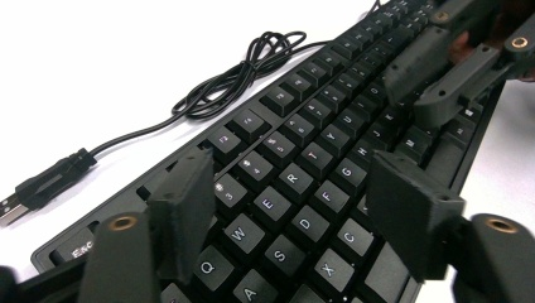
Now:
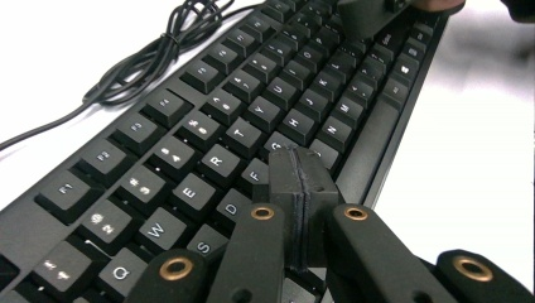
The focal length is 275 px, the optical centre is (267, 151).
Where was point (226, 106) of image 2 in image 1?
[301, 130]
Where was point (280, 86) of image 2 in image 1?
[350, 116]
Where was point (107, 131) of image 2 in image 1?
[198, 140]
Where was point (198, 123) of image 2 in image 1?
[276, 142]
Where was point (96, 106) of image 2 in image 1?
[182, 118]
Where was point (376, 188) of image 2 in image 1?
hidden
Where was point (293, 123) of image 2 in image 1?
[361, 151]
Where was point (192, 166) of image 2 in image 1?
[269, 180]
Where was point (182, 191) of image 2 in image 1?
[262, 201]
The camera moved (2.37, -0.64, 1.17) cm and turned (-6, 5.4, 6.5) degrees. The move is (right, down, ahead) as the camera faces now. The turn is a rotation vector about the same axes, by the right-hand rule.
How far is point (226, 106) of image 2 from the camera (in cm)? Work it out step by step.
In image 1: (301, 130)
Lens distortion: small
Corrected for the turn = (301, 130) rotated by (6, -5.4, -6.5) degrees = (271, 99)
Parallax in x = 271 - 226 = 45 px
Pixels from centre = 271 - 267 = 4 px
Depth = (focal length * move right - pixels from centre * move ahead) / parallax = (275 * 2.37 - 4 * 1.17) / 45 = (651.75 - 4.68) / 45 = 647.07 / 45 = 14.4 cm
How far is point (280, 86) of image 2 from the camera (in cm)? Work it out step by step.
In image 1: (350, 116)
Lens distortion: small
Corrected for the turn = (350, 116) rotated by (6, -5.4, -6.5) degrees = (318, 80)
Parallax in x = 318 - 280 = 38 px
Pixels from centre = 318 - 267 = 51 px
Depth = (focal length * move right - pixels from centre * move ahead) / parallax = (275 * 2.37 - 51 * 1.17) / 38 = (651.75 - 59.67) / 38 = 592.08 / 38 = 15.6 cm
